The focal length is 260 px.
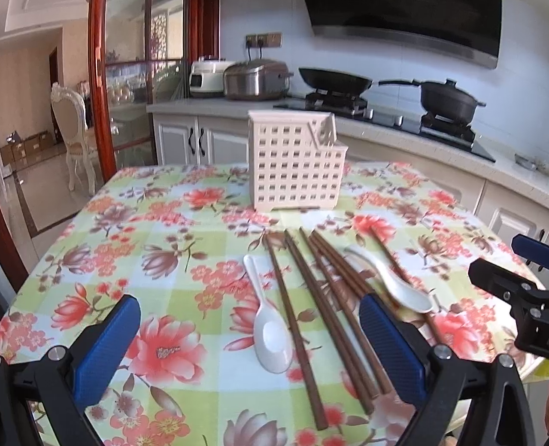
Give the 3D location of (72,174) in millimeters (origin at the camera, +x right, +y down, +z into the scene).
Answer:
(-2056, -502, 2113)

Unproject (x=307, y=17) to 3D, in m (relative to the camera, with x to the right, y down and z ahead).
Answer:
(0.206, -1.105, 1.112)

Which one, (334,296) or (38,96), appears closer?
(334,296)

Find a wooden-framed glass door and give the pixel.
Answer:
(97, 69)

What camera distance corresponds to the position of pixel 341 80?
853mm

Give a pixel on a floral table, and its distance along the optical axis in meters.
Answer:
(174, 250), 0.325 meters

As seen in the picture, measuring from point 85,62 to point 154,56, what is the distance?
364.3 centimetres

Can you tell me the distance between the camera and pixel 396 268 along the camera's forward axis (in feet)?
1.034

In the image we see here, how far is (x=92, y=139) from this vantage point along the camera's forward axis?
1832 millimetres

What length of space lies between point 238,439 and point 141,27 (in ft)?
5.830

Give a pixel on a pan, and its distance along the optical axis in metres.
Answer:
(335,78), 0.852 metres

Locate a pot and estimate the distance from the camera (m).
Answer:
(451, 99), 0.673 m

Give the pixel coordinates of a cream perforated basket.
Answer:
[296, 168]

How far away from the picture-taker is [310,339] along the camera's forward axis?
8.94 inches

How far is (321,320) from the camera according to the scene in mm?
247

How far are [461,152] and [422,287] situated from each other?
0.539 meters

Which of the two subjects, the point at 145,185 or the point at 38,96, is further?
the point at 38,96

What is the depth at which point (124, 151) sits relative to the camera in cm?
134.1

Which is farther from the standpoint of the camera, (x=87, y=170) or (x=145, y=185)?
(x=87, y=170)

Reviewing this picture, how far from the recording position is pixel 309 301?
10.55 inches

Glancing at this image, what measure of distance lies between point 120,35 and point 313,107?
3.786 feet

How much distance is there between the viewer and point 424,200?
511 mm
